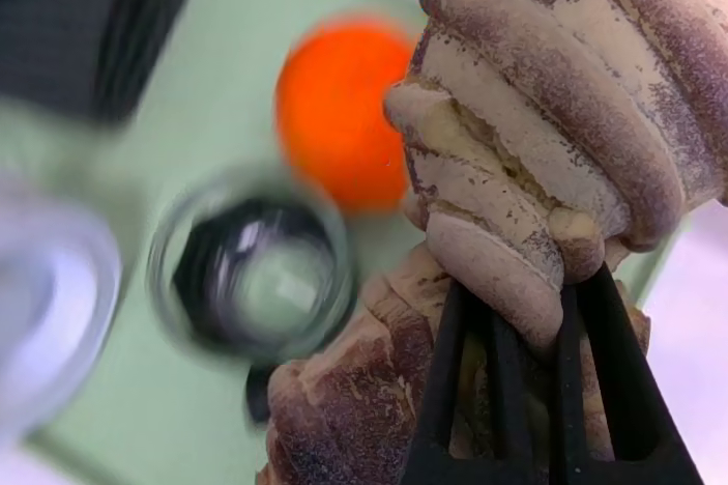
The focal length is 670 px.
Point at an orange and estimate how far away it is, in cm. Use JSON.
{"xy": [348, 59], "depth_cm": 25.1}
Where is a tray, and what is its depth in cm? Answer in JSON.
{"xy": [150, 437], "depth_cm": 28.9}
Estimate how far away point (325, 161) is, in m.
0.253
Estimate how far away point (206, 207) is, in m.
0.278
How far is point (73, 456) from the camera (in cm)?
28.6
